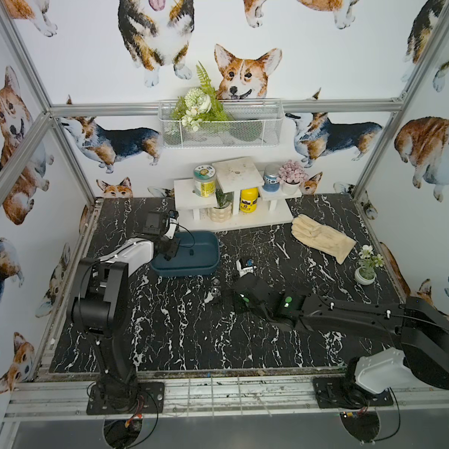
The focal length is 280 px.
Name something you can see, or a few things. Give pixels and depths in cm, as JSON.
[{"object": "teal plastic storage box", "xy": [198, 253], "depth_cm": 105.4}, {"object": "woven pot green plant", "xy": [222, 213], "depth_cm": 108.1}, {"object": "beige work glove", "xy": [330, 241], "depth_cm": 108.4}, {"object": "pink flower pot", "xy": [290, 176], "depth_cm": 94.6}, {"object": "yellow can", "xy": [249, 196], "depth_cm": 109.5}, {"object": "white tiered display shelf", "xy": [240, 198], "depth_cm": 109.9}]
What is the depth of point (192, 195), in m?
1.033
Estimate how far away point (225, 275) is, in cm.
99.4
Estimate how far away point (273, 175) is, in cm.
98.4
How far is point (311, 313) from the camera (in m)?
0.562
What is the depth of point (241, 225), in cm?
112.5
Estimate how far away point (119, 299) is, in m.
0.514
